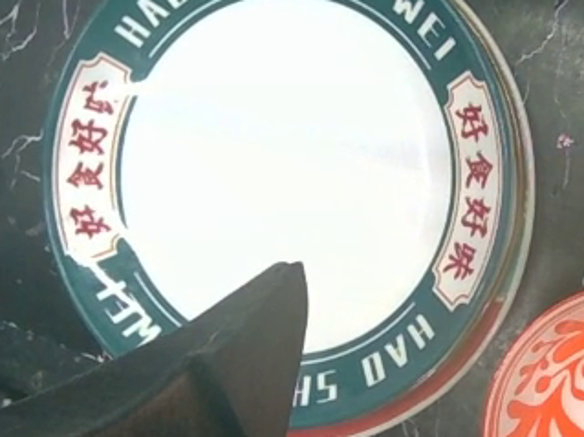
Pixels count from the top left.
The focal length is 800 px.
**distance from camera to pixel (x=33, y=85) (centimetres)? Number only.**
41.9

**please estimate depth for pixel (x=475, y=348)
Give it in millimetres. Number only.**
302

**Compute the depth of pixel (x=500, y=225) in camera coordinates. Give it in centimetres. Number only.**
28.0

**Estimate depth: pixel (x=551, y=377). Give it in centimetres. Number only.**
29.7

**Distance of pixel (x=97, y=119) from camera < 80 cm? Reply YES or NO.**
YES

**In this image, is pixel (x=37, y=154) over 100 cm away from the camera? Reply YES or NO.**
NO

